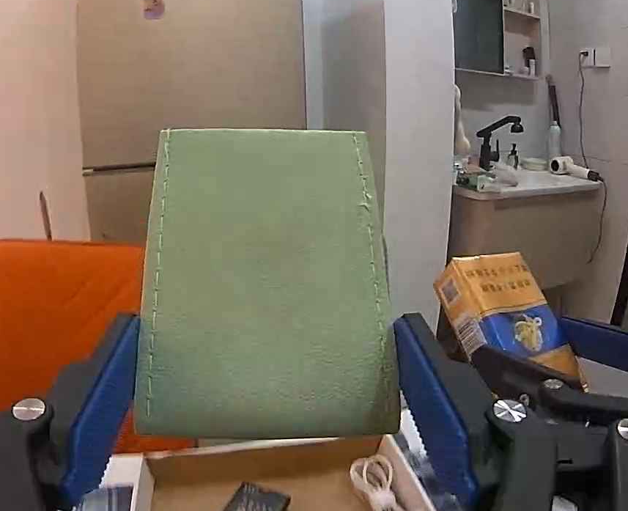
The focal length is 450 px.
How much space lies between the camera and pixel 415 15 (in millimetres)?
1116

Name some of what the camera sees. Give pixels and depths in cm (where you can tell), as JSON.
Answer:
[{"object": "flat green pouch", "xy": [264, 286], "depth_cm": 12.9}, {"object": "dark small pack", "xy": [250, 510], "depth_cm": 34.8}, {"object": "white cable", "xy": [379, 493]}]

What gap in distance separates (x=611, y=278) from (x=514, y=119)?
87.6cm

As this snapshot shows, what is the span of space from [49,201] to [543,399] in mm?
1537

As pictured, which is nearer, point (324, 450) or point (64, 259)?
point (324, 450)

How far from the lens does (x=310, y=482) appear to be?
409 millimetres

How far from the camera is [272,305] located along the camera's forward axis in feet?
0.416

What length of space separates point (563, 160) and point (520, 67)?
1.534 ft

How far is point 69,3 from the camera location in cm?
113.5

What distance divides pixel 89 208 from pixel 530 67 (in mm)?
1914

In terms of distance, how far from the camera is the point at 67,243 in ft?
1.891

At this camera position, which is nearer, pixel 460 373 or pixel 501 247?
pixel 460 373

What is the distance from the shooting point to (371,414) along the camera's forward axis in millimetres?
119

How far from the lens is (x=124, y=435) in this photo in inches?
22.90

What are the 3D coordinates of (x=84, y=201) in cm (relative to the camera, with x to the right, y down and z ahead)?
(-76.5, -16.9, 136.2)

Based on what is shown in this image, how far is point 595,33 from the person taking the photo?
1.580m

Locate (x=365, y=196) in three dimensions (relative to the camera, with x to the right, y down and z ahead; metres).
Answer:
(0.017, -0.019, 0.144)

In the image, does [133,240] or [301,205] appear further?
[133,240]
